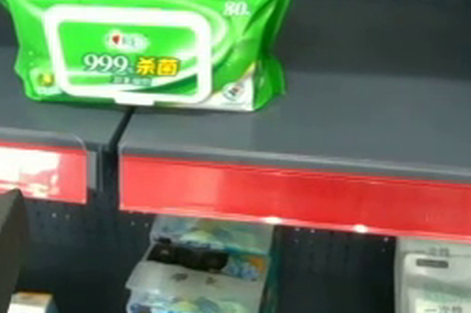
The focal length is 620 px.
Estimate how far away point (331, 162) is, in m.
0.42
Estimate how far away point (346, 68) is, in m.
0.52
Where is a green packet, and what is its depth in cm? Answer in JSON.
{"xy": [149, 23], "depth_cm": 41.3}
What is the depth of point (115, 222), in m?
0.82
